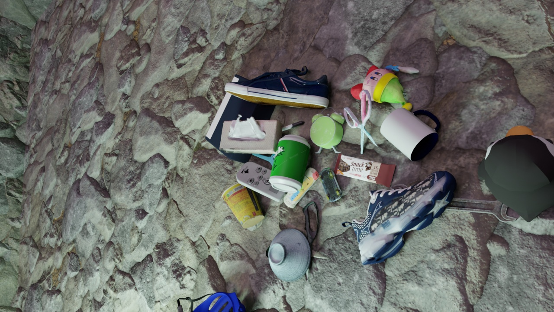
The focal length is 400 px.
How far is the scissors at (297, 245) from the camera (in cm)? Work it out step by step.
Edges: (319, 215), (270, 266)
Actual size across the view ≈ 18.8 cm
Apparent size = √((319 − 270)² + (266 − 215)²) = 71 px
Depth = focal length × actual size ÷ apparent size = 400 × 18.8 ÷ 71 = 105.9 cm
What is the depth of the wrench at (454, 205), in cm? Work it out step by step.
Edges: (390, 187), (518, 217)
Actual size across the view ≈ 27.5 cm
Apparent size = √((518 − 390)² + (217 − 187)²) = 131 px
Depth = focal length × actual size ÷ apparent size = 400 × 27.5 ÷ 131 = 84.0 cm
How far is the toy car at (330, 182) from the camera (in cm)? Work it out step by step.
Edges: (324, 168), (337, 200)
Actual size across the view ≈ 8.8 cm
Apparent size = √((337 − 324)² + (200 − 168)²) = 35 px
Depth = focal length × actual size ÷ apparent size = 400 × 8.8 ÷ 35 = 100.6 cm
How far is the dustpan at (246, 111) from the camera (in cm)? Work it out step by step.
Edges: (247, 79), (214, 147)
Actual size across the view ≈ 23.2 cm
Apparent size = √((247 − 214)² + (147 − 79)²) = 76 px
Depth = focal length × actual size ÷ apparent size = 400 × 23.2 ÷ 76 = 122.1 cm
